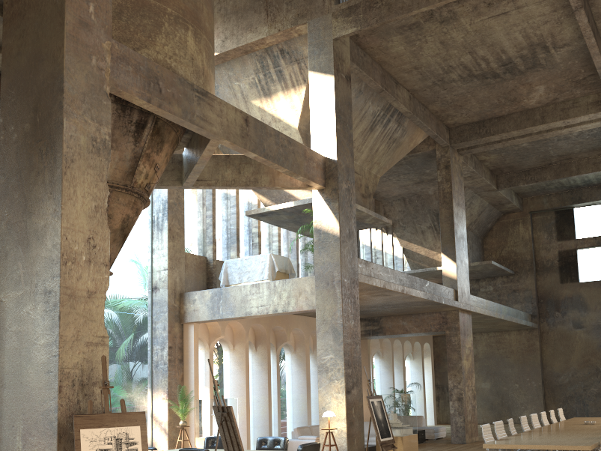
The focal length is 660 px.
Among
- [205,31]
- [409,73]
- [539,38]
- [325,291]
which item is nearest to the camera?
[205,31]

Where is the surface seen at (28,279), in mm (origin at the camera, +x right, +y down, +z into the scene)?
(-2831, 565, 6935)

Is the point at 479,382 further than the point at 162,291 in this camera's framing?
Yes

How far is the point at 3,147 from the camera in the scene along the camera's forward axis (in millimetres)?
7566

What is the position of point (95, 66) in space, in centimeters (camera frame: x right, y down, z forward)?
(-224, -172, 756)

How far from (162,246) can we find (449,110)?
8.97 meters

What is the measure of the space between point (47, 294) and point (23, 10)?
10.7ft

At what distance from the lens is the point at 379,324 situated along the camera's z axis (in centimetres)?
2014

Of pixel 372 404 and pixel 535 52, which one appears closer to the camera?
pixel 372 404

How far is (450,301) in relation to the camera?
1787cm

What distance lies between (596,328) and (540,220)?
16.5 feet

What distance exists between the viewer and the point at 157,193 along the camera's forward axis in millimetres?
16003

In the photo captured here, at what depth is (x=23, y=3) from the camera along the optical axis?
7.80 metres

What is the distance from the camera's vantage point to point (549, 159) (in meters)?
23.1

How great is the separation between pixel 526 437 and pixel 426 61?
928cm

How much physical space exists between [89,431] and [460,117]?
15.7m

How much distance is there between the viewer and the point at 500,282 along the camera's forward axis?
2750cm

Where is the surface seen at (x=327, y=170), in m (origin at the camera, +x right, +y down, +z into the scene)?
(0.55, -1.09, 13.47)

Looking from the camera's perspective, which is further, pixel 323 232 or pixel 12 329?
pixel 323 232

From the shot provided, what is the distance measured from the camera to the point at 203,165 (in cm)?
1194

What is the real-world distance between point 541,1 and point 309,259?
397 inches

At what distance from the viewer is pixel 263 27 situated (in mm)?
15109

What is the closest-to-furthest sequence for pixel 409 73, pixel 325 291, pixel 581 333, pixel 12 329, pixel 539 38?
pixel 12 329
pixel 325 291
pixel 539 38
pixel 409 73
pixel 581 333
